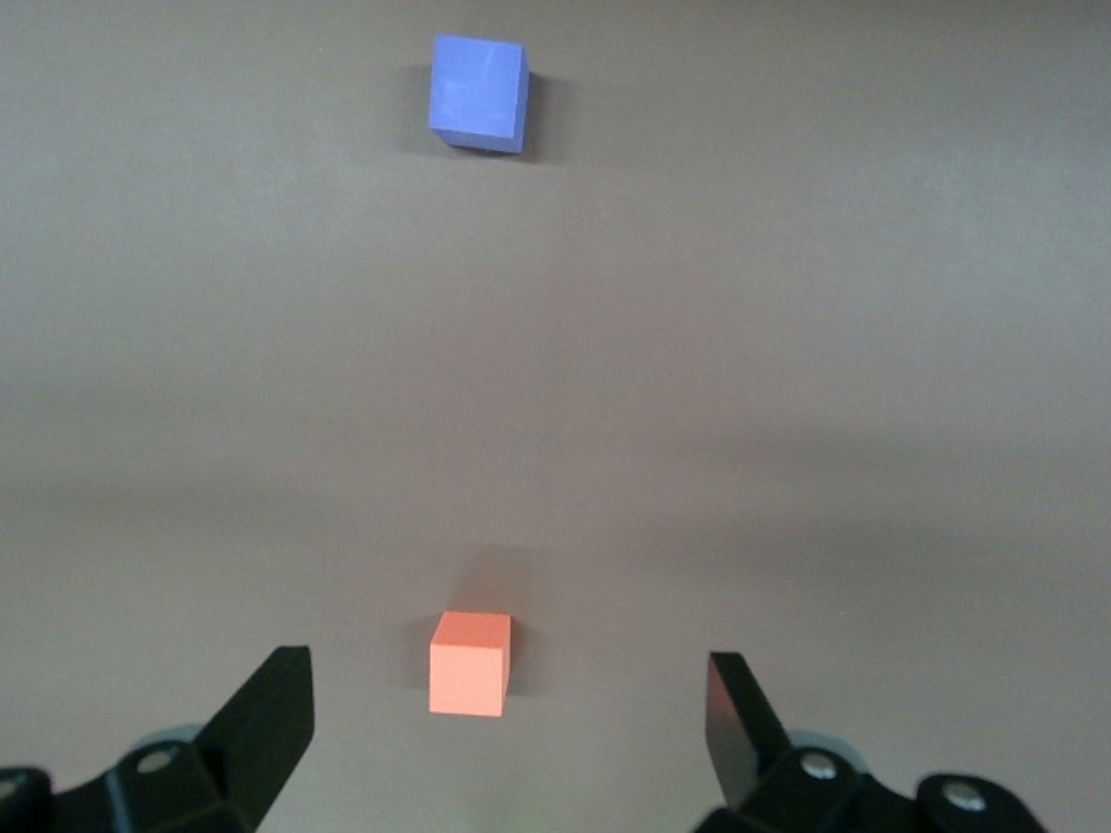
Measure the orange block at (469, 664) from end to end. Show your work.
Real size ≈ 8.2 cm
Opposite edges: (467, 713), (472, 612)
Size in pixels = √((472 - 467)² + (713 - 612)²) = 101 px
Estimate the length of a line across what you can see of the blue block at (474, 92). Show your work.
Real size ≈ 6.7 cm
Opposite edges: (430, 89), (527, 97)
Size in pixels = √((527 - 430)² + (97 - 89)²) = 97 px
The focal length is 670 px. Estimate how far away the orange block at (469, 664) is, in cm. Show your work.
Distance = focal length × real size / size in pixels = 670 × 8.2 / 101 = 54.4 cm
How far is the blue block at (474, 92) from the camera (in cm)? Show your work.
Distance = focal length × real size / size in pixels = 670 × 6.7 / 97 = 46.3 cm
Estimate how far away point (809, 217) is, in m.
0.517
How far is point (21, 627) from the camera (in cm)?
61.7
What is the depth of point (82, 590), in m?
0.608
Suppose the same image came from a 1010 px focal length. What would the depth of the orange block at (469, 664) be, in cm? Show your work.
Distance = focal length × real size / size in pixels = 1010 × 8.2 / 101 = 82.0 cm
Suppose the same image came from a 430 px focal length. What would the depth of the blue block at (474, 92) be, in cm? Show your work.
Distance = focal length × real size / size in pixels = 430 × 6.7 / 97 = 29.7 cm
